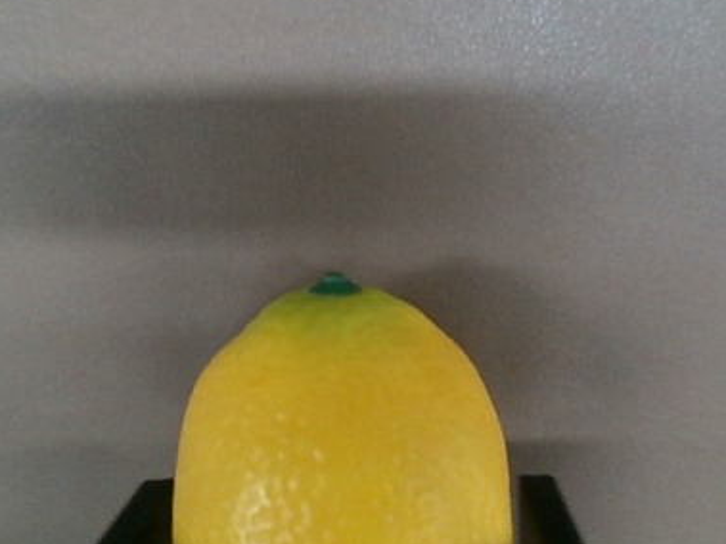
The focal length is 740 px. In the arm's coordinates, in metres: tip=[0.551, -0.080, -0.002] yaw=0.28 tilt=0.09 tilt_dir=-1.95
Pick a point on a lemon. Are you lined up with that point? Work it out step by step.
Lemon: pixel (343, 510)
Going straight down, the gripper lands at: (350, 495)
Error right in the picture ≈ 0.005 m
Error up in the picture ≈ 0.029 m, after correcting for the viewing angle (in raw pixels, the point is below the landing spot)
Picture right, in the arm's axes = (cos(yaw), sin(yaw)) = (cos(0.28), sin(0.28)) = (0.961, 0.276)
Picture up, in the arm's axes = (-sin(yaw), cos(yaw)) = (-0.276, 0.961)
Move = error right · picture right + error up · picture up = 0.005 · (0.961, 0.276) + 0.029 · (-0.276, 0.961) = (-0.003, 0.029) m
New position = tip + move = (0.551, -0.080) + (-0.003, 0.029) = (0.548, -0.051) m
Distance to move = √((-0.003)² + 0.029²) = 0.029 m
Lined up (within 0.02 m)? 0.029 ≥ 0.02, so no
